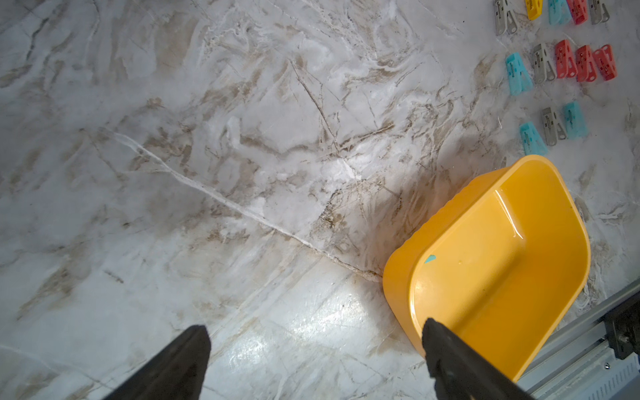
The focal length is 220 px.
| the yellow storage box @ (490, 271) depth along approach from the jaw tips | 173 millimetres |
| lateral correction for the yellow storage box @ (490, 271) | right: 235 millimetres |
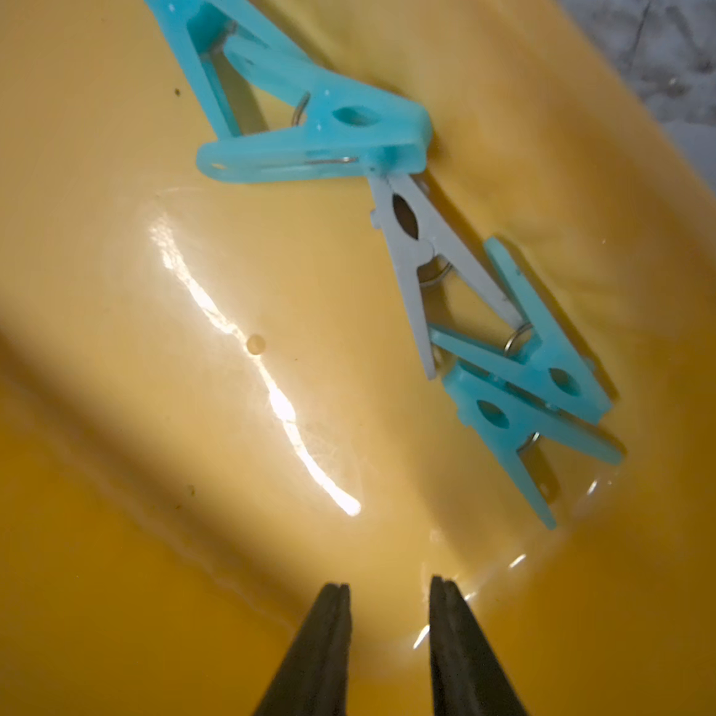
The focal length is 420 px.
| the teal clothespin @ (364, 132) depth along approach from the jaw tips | 44 millimetres |
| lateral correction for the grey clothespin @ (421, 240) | right: 7 millimetres |
